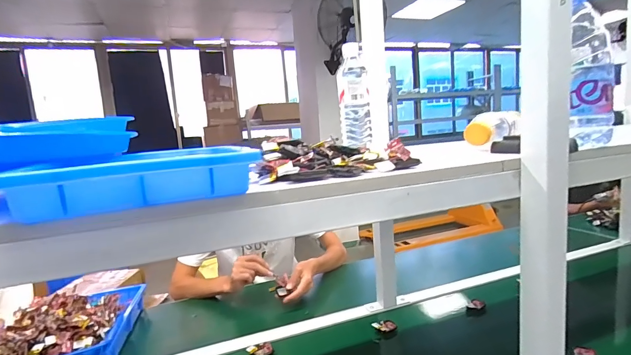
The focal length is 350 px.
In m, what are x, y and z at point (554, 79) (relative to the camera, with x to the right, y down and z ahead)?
(0.294, -0.120, 0.431)

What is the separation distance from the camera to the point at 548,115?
0.440 m

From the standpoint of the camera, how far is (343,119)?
2.283 ft

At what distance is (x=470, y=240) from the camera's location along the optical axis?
115.7 cm

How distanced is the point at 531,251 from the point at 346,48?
49.0cm

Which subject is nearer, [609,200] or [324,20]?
[609,200]

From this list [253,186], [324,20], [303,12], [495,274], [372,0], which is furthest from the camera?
[303,12]

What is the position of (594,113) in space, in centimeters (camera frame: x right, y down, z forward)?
(41.3, -9.4, 51.9)

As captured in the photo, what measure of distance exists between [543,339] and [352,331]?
405 mm

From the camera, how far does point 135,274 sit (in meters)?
2.315

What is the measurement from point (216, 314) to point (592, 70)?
101.6cm

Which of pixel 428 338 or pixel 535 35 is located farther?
pixel 428 338

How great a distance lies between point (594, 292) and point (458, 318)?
2.607 ft

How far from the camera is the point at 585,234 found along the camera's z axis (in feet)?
4.140

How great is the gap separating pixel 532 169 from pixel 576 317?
4.230 ft

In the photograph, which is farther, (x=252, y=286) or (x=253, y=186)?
(x=252, y=286)

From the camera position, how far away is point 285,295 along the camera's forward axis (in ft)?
3.029

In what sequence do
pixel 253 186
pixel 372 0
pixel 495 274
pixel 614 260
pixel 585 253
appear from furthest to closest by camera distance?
pixel 585 253
pixel 614 260
pixel 372 0
pixel 495 274
pixel 253 186

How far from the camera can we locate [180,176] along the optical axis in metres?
0.329

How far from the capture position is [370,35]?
2.742 ft

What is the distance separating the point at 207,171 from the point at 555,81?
16.71 inches

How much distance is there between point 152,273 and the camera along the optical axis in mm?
2507

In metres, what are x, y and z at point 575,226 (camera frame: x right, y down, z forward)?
(1.013, 0.189, 1.365)
